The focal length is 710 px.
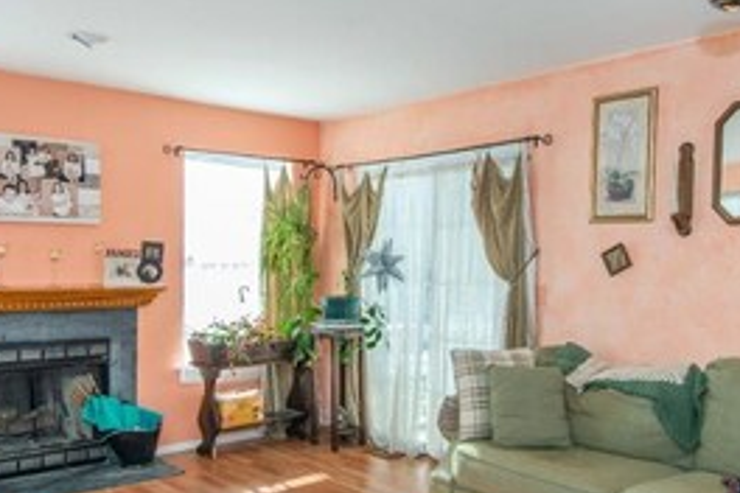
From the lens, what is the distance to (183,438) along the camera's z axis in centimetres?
525

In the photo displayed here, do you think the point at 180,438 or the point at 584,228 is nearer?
the point at 584,228

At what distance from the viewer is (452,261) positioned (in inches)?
188

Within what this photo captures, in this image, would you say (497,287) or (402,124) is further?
(402,124)

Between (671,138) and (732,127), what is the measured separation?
319 millimetres

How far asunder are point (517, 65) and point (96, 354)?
331 cm

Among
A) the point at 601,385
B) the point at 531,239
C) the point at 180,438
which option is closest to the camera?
the point at 601,385

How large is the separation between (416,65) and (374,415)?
2625mm

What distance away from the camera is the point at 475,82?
14.8 feet

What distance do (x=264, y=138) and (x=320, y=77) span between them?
4.54ft

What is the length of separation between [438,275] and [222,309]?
173cm

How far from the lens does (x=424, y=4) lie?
3101 mm

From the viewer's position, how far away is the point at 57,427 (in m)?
4.88

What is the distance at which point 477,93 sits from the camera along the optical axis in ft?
15.4

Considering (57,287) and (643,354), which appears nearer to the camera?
(643,354)

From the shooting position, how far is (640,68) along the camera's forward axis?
3.71 m

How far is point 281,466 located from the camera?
4851 mm

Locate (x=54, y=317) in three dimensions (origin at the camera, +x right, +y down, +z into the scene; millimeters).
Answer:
(-1999, 450, 4685)

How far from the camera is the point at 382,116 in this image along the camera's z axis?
5.44 meters

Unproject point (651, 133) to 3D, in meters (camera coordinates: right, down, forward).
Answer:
(1.50, -0.60, 3.65)

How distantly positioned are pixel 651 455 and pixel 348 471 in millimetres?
2139

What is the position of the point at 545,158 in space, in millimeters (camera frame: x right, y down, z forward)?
(1076, -540, 4229)

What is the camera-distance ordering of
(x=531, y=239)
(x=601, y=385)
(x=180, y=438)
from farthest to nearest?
(x=180, y=438) → (x=531, y=239) → (x=601, y=385)
